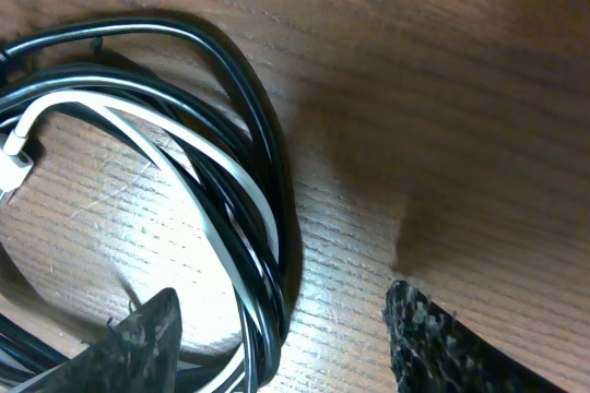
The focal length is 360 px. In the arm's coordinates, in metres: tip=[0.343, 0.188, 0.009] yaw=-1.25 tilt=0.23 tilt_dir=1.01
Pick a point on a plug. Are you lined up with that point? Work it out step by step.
Plug: pixel (8, 168)
Going straight down, the gripper lands at: (280, 303)
Offset right in the picture ≈ -0.086 m
Offset up in the picture ≈ 0.038 m
Picture right, in the arm's axes = (cos(yaw), sin(yaw)) = (cos(-1.25), sin(-1.25)) = (0.315, -0.949)
Picture up, in the arm's axes = (-sin(yaw), cos(yaw)) = (0.949, 0.315)
Move = offset right × picture right + offset up × picture up = -0.086 × (0.315, -0.949) + 0.038 × (0.949, 0.315) = (0.009, 0.094) m
New position = tip + move = (0.343, 0.188) + (0.009, 0.094) = (0.352, 0.282) m
Length of the move = √(0.009² + 0.094²) = 0.094 m
Lined up (within 0.02 m)? 0.094 ≥ 0.02, so no
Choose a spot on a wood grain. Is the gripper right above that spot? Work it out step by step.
Wood grain: pixel (449, 99)
Going straight down, the gripper lands at: (280, 303)
Offset right in the picture ≈ 0.042 m
Offset up in the picture ≈ 0.059 m
Picture right, in the arm's axes = (cos(yaw), sin(yaw)) = (cos(-1.25), sin(-1.25)) = (0.315, -0.949)
Picture up, in the arm's axes = (-sin(yaw), cos(yaw)) = (0.949, 0.315)
Move = offset right × picture right + offset up × picture up = 0.042 × (0.315, -0.949) + 0.059 × (0.949, 0.315) = (0.069, -0.021) m
New position = tip + move = (0.343, 0.188) + (0.069, -0.021) = (0.412, 0.167) m
Length of the move = √(0.069² + (-0.021)²) = 0.072 m
Lined up (within 0.02 m)? 0.072 ≥ 0.02, so no
